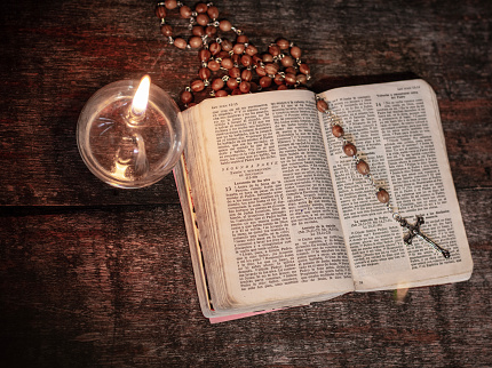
The open book is roughly 174 mm across.
The book page at (267, 200) is roughly 87 mm across.
The lamp flame is roughly 9 mm across.
From one end to the other, the cross pendant is roughly 41 mm.
The book page at (267, 200) appears at a camera distance of 444 mm.
distance from the book page at (267, 200) to the bead chain at (367, 174) is roughly 73 mm
The real-world length of the book page at (267, 200) comes to approximately 136 mm.
distance from the lamp flame at (141, 97) to the cross pendant at (418, 234) is roughly 202 mm
